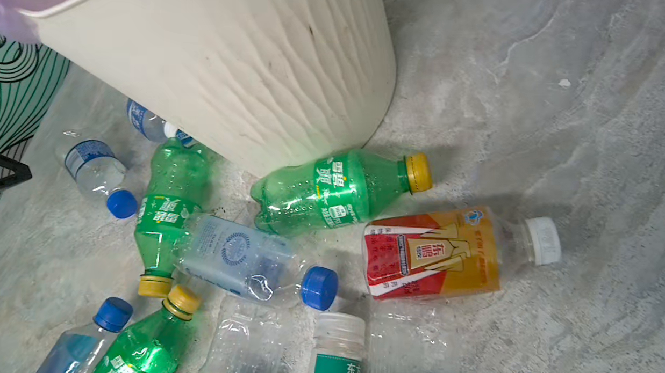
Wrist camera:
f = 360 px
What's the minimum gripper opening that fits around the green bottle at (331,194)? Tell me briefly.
0.055 meters or so.
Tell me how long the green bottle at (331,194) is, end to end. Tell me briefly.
I'd say 0.146 meters.
